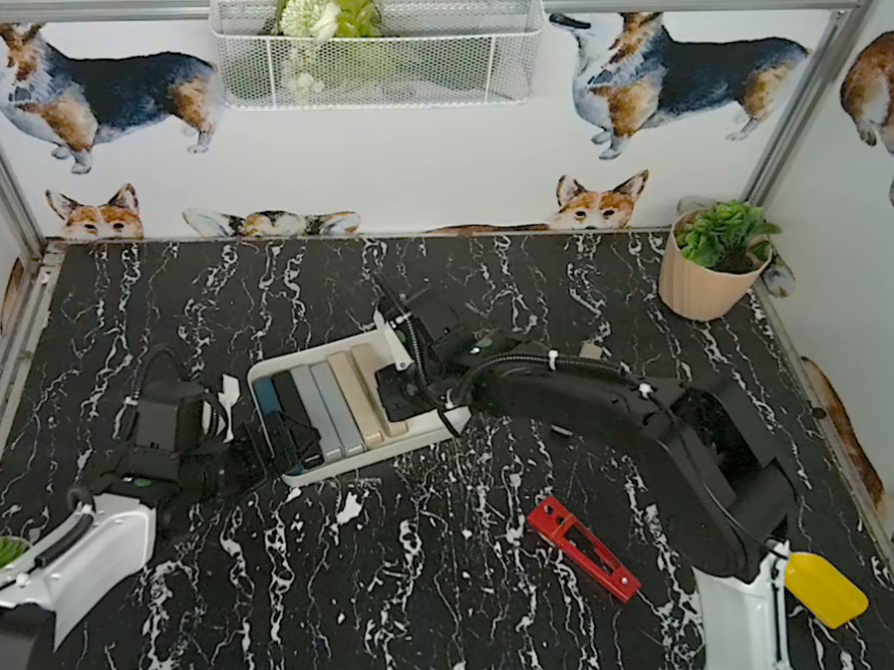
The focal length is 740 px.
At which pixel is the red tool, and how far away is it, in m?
(550, 519), 0.913 m
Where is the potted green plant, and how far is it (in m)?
(716, 254), 1.032 m
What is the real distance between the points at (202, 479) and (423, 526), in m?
0.31
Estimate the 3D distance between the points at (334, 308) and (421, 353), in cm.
40.0
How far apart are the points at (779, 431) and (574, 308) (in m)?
0.32
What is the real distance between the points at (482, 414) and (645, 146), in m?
0.65
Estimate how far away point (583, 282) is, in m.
1.18
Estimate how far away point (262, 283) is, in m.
1.19
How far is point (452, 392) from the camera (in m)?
0.71
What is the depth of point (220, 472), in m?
0.77
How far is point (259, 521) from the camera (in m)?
0.93
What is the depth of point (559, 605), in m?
0.86
